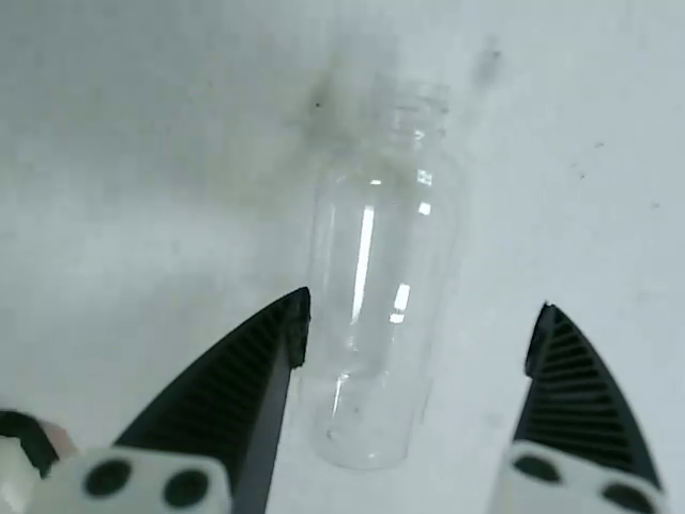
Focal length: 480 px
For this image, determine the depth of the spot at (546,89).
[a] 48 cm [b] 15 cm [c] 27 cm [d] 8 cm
b
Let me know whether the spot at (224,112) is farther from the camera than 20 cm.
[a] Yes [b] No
b
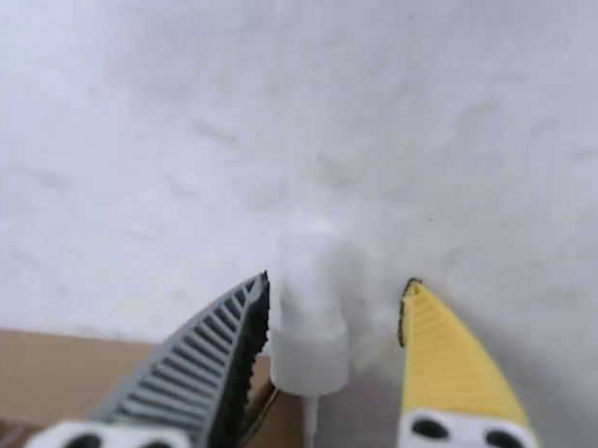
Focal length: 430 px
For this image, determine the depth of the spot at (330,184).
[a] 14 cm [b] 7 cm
a
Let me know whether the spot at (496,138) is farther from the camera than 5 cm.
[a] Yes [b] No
a
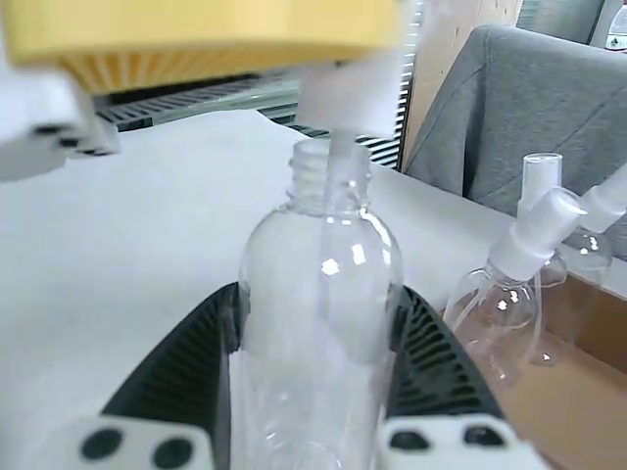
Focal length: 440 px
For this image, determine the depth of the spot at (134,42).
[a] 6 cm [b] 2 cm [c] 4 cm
a
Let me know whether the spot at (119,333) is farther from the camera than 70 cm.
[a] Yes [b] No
b
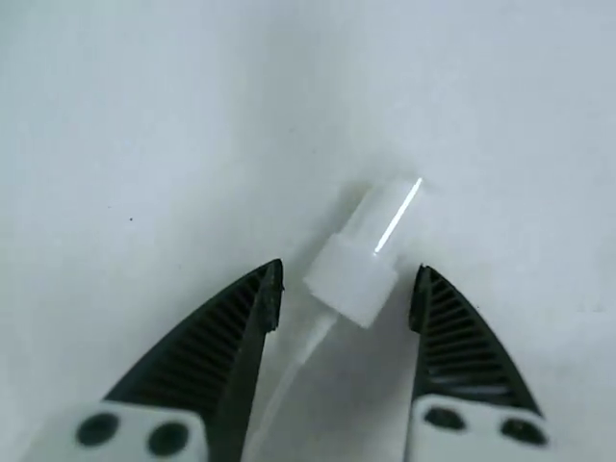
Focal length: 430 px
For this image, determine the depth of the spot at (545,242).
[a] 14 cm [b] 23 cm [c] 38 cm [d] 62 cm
a
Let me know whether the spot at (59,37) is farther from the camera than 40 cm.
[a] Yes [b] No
b
